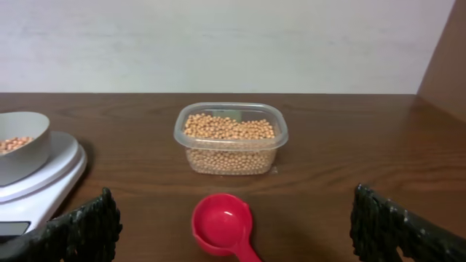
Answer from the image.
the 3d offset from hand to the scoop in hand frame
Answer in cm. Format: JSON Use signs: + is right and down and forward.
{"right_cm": -1.0, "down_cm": 13.3, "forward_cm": 13.2}
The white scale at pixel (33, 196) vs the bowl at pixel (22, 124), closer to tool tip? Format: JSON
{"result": "white scale"}
